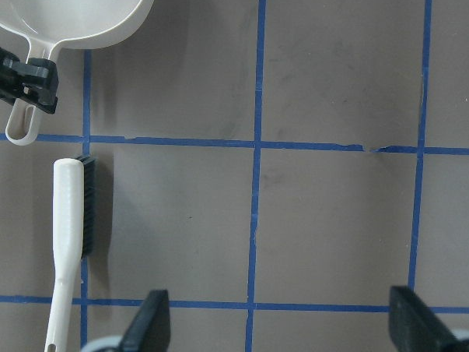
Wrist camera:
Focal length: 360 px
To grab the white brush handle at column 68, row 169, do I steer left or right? Left.
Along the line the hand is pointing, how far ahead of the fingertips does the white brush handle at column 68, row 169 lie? About 30.4 cm.
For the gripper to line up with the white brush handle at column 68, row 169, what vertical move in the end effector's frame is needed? Up 2.5 cm.
